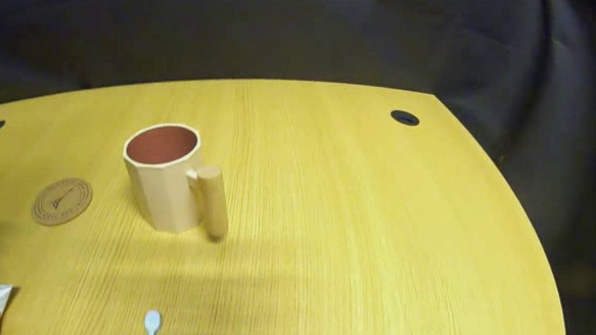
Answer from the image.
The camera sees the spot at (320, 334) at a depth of 0.243 metres.
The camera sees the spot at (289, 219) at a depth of 0.347 metres.
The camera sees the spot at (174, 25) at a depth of 0.511 metres.
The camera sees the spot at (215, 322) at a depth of 0.238 metres.
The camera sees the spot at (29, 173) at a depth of 0.371 metres.
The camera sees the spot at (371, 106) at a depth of 0.591 metres.
